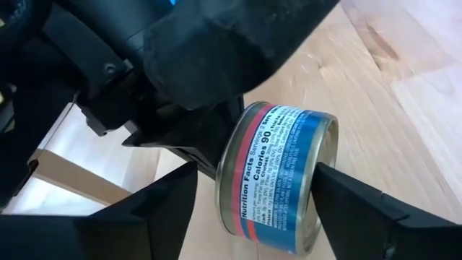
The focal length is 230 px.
To fit around the canned seafood tin, the fingers should spread 3.9 cm.
Judging from the image, the canned seafood tin is about 6.4 cm long.
The estimated depth of the canned seafood tin from the camera is 9.9 cm.
